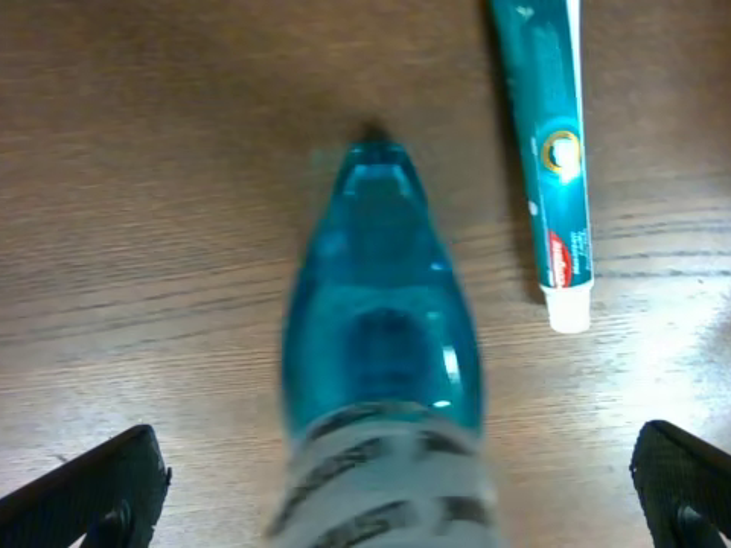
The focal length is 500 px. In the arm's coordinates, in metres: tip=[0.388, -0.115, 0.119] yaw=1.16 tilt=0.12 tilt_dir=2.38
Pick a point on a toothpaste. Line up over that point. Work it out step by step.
Toothpaste: at (536, 23)
Going straight down, the gripper lands at: (391, 252)
Error right in the picture: about 0.052 m
Error up in the picture: about 0.089 m
Picture right, in the arm's axes = (cos(yaw), sin(yaw)) = (cos(1.16), sin(1.16)) = (0.399, 0.917)
Picture up, in the arm's axes = (-sin(yaw), cos(yaw)) = (-0.917, 0.399)
Move = error right * picture right + error up * picture up = 0.052 * (0.399, 0.917) + 0.089 * (-0.917, 0.399) = (-0.061, 0.083) m
Target = tip + move = (0.388, -0.115) + (-0.061, 0.083) = (0.327, -0.032) m
Length of the move = sqrt((-0.061)^2 + 0.083^2) = 0.103 m
Lined up to begin with (within 0.02 m)? 0.103 >= 0.02, so no
